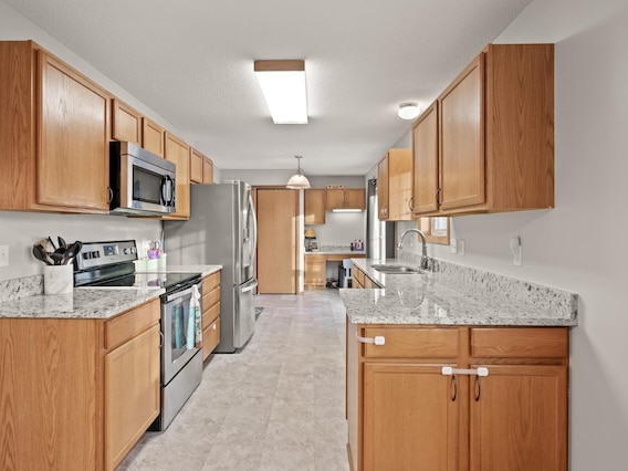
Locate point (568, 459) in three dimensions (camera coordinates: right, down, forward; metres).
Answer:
(1.03, 0.91, 1.63)

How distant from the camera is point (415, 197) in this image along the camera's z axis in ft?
9.53

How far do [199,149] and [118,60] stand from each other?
2969mm

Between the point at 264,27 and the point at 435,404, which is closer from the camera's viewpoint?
the point at 435,404

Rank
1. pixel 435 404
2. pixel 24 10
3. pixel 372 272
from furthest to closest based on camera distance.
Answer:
pixel 372 272, pixel 24 10, pixel 435 404

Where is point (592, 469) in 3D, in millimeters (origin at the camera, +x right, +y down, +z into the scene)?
(1047, 882, 1517)

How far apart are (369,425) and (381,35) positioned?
6.92 feet

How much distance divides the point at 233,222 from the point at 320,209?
4.17 meters

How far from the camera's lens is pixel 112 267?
2958 millimetres

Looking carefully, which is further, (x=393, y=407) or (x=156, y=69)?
(x=156, y=69)

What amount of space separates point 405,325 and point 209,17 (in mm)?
1887

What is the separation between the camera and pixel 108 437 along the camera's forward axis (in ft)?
5.91

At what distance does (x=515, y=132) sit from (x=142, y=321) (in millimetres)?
2098

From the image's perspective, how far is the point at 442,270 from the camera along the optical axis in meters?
3.33

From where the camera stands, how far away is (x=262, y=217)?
7.59 m

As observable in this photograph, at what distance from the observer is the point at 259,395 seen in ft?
9.85

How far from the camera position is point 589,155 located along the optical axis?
1549mm

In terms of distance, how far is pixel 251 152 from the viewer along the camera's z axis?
5.87 metres

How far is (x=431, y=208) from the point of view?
2.50 metres

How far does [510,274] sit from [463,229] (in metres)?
0.79

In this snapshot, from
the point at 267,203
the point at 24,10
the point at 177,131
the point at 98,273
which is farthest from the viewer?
the point at 267,203

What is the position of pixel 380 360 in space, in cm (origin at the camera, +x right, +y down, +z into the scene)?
(28, 52, 165)

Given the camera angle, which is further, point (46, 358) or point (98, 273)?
point (98, 273)
